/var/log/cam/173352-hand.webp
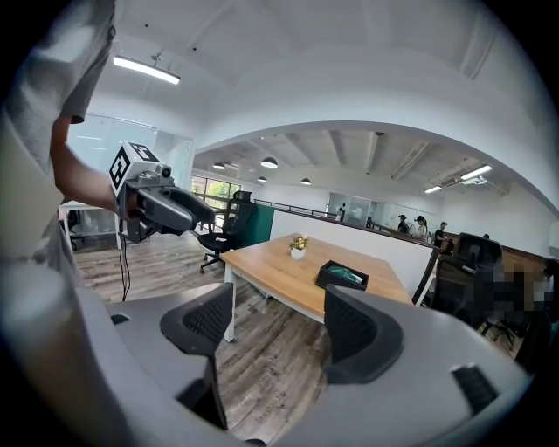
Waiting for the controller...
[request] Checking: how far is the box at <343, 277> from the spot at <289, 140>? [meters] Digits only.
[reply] 5.26
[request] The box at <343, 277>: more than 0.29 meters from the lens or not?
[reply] Yes
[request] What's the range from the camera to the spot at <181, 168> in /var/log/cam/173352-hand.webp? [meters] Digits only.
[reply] 3.09
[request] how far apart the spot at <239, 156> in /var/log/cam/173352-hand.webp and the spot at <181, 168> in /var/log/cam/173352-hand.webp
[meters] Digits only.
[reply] 3.99
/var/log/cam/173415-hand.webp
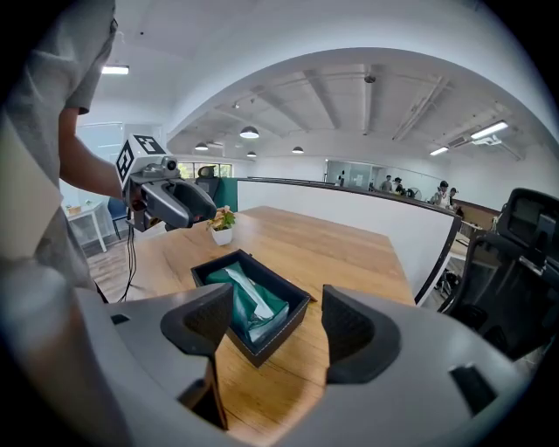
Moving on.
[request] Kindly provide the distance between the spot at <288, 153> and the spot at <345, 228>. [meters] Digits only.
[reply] 6.67
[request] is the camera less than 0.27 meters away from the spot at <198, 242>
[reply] No
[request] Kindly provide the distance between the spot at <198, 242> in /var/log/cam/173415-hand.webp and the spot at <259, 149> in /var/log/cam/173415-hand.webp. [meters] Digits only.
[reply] 7.84
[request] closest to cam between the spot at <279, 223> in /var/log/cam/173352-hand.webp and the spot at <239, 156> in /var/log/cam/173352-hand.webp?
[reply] spot at <279, 223> in /var/log/cam/173352-hand.webp
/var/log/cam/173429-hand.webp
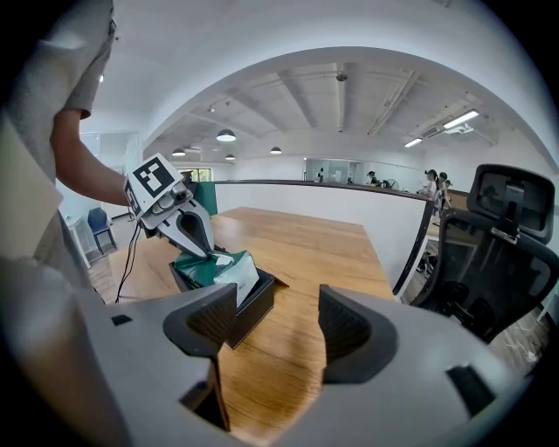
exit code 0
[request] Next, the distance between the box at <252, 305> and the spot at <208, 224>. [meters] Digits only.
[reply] 0.17
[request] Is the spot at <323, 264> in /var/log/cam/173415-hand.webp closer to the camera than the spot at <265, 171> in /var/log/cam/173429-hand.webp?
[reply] Yes
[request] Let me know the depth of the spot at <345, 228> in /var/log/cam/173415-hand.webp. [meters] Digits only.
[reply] 0.82
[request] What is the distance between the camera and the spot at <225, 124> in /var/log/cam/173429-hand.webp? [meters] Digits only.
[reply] 4.25
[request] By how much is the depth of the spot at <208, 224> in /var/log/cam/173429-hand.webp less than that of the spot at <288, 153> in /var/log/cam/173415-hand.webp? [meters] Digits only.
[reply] 6.21
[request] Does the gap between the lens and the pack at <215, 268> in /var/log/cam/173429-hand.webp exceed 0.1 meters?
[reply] Yes
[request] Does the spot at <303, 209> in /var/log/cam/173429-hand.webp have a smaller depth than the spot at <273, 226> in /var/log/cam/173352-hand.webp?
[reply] Yes
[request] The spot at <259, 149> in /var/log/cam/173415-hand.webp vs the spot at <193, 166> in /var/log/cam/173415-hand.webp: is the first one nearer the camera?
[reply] No
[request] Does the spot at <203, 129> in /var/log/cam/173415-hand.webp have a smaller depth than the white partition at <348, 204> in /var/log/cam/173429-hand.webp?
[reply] No
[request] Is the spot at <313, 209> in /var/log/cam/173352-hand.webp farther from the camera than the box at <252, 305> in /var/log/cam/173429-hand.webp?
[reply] Yes
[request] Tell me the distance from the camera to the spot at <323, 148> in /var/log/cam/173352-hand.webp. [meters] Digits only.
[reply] 5.01
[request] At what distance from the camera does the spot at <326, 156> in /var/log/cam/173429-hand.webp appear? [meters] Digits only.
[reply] 5.66
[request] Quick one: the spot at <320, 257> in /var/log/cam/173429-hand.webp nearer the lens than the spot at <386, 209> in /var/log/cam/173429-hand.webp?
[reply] Yes
